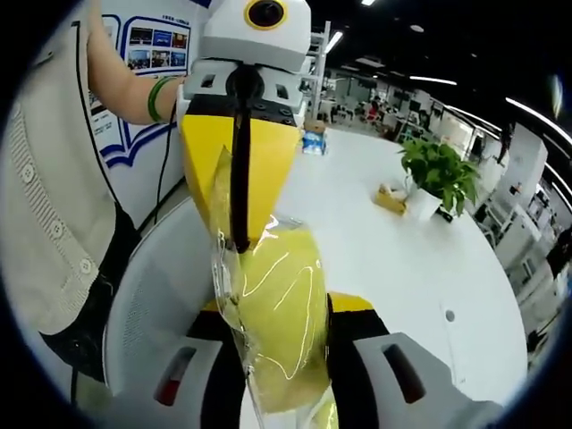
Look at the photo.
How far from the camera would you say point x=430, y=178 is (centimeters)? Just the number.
46.7
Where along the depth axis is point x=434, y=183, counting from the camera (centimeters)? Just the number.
50.6
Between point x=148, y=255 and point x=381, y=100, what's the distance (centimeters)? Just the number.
629.1
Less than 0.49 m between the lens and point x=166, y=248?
yep
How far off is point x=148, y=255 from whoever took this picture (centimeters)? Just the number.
26.1
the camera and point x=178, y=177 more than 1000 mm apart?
yep
